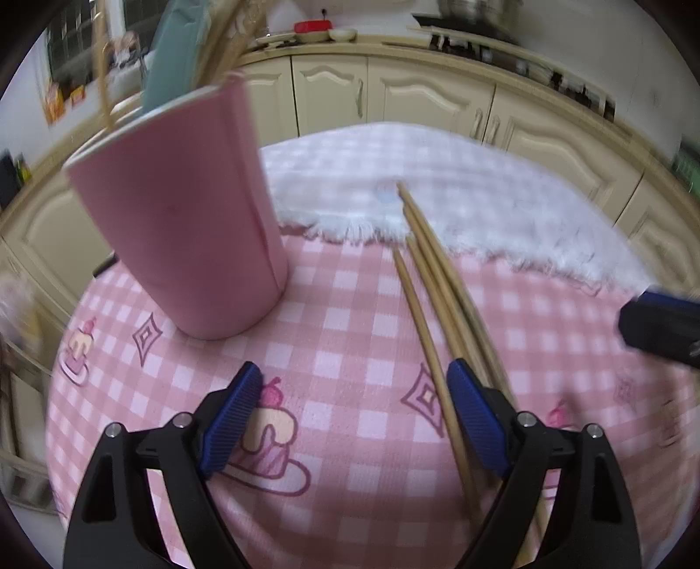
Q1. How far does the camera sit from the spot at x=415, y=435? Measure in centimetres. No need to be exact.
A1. 10 cm

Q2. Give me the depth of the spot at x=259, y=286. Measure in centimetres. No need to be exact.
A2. 12 cm

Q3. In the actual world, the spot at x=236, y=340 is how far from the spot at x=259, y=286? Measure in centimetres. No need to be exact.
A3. 3 cm

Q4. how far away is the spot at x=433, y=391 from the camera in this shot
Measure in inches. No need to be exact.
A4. 4 in

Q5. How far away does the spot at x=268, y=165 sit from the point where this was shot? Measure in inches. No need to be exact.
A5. 9 in

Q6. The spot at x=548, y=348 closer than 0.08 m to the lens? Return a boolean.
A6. False

